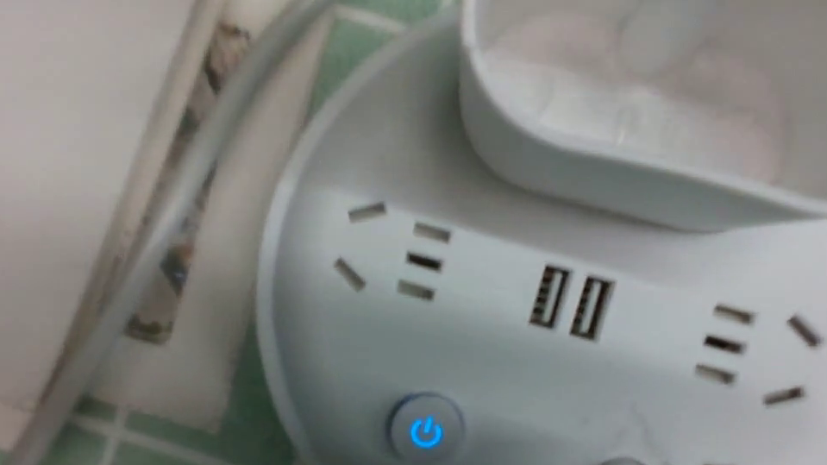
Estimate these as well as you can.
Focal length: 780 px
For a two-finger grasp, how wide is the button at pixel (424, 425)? about 1.6 centimeters
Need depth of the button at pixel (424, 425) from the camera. about 16.5 centimeters
